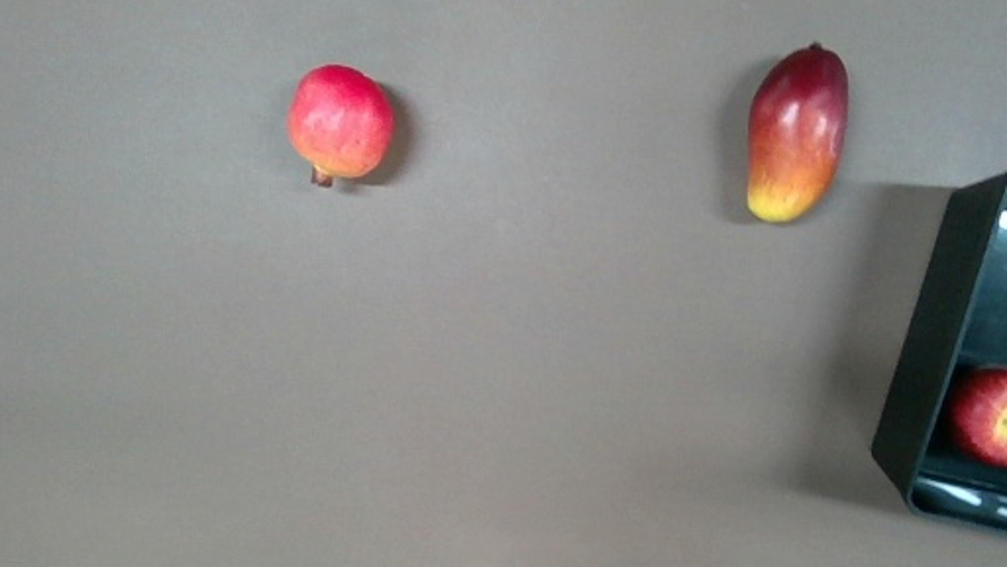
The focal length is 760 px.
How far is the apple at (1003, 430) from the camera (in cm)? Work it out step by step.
Physical span ≈ 7.1 cm
Edges: (1003, 367), (1003, 465)
Span in the image = 465 − 367 = 98 px
Depth = focal length × physical span / span in the image = 760 × 7.1 / 98 = 55.1 cm
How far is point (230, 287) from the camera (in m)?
0.635
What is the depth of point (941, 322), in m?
0.534
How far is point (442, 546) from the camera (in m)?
0.661
